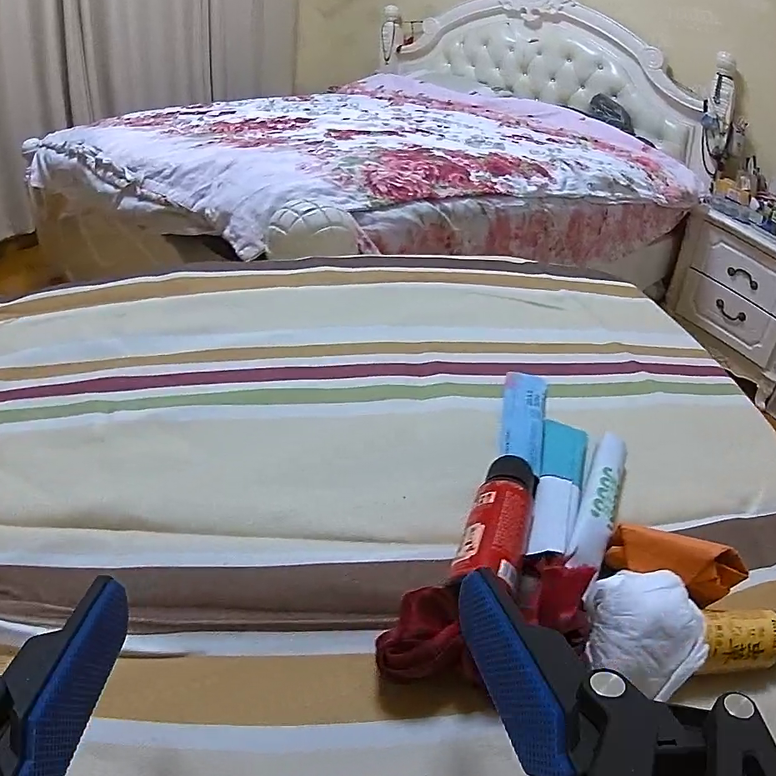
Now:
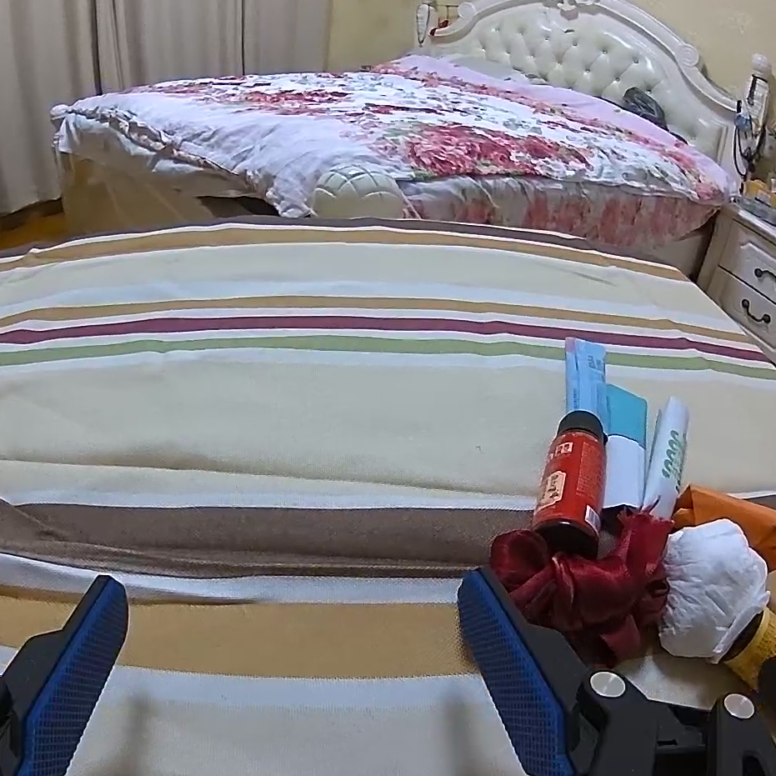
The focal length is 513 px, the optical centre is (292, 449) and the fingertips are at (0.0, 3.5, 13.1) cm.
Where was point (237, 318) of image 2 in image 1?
[179, 374]
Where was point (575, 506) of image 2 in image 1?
[489, 560]
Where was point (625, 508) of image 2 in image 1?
[547, 555]
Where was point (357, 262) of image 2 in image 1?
[297, 308]
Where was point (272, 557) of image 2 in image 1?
[200, 614]
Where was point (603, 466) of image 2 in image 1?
[528, 512]
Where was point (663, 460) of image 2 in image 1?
[592, 499]
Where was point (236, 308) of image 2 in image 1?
[178, 364]
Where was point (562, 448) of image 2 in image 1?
[484, 497]
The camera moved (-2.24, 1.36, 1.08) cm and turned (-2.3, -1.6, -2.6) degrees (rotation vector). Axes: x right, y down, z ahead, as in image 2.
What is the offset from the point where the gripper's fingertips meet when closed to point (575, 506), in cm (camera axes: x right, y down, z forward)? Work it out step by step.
Same point in image 1: (489, 560)
Lens distortion: too large to triangulate
Depth ≈ 13.7 cm
Right of the camera ≈ 8.5 cm
Down from the camera ≈ 1.7 cm
From the fingertips = (right, down, depth) − fingertips = (8.5, 1.7, 13.7) − (0.0, 3.5, 13.1) = (8.5, -1.8, 0.6) cm
Between the fingers? no
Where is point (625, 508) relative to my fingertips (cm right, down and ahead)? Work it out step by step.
Same point in image 1: (547, 555)
Lens distortion: too large to triangulate
Depth ≈ 14.9 cm
Right of the camera ≈ 11.5 cm
Down from the camera ≈ 2.1 cm
From the fingertips = (right, down, depth) − fingertips = (11.5, 2.1, 14.9) − (0.0, 3.5, 13.1) = (11.5, -1.4, 1.8) cm
Between the fingers? no
